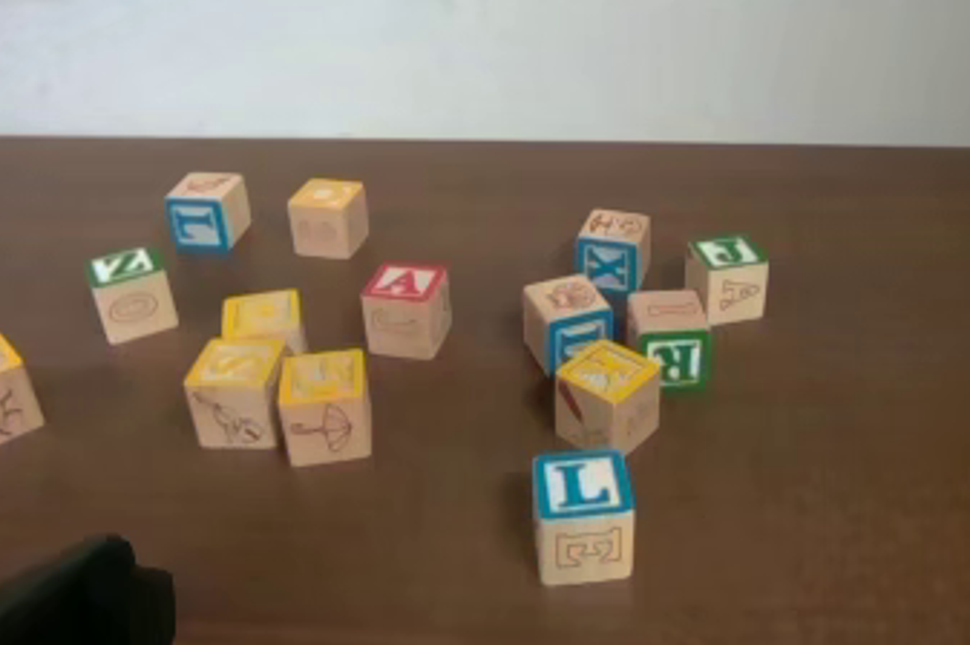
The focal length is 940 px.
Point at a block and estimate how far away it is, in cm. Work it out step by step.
Location: (585, 485)
Edge pixels: (581, 454), (589, 583)
Span in the image = sqrt((589 - 581)**2 + (583 - 454)**2) = 129 px
Actual span ~ 4.2 cm
Distance = focal length * actual span / span in the image = 940 * 4.2 / 129 = 30.6 cm
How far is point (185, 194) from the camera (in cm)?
48.6
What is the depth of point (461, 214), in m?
0.54
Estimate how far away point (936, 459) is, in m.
0.36
